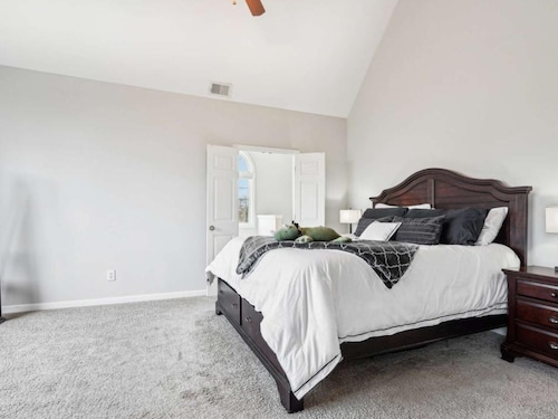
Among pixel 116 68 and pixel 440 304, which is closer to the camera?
pixel 440 304

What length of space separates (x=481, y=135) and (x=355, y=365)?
248 cm

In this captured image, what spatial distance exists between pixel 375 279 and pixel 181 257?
311cm

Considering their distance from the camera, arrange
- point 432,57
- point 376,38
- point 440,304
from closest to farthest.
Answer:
point 440,304 → point 432,57 → point 376,38

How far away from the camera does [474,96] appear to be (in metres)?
3.33

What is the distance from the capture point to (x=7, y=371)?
2.41 m

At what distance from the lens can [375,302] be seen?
211 cm

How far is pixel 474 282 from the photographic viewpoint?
2.50m

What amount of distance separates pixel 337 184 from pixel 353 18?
2.31 metres

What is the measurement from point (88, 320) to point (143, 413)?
210 cm

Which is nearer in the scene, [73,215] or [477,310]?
[477,310]

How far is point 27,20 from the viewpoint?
3.60 metres

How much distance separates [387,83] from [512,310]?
3.24 meters

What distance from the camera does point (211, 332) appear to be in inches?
124

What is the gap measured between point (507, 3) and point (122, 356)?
4397 mm

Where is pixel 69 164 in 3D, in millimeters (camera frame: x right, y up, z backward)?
(-2430, 518, -4132)

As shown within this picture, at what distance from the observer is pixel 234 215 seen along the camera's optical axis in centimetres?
478

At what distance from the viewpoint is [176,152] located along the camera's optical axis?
457 cm

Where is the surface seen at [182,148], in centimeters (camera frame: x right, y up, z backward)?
(-126, 81, -460)

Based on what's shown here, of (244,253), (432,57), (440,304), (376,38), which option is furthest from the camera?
(376,38)

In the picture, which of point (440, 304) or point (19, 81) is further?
point (19, 81)

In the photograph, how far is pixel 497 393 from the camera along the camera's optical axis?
1977mm

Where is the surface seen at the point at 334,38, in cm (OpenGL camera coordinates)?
(71, 219, -441)
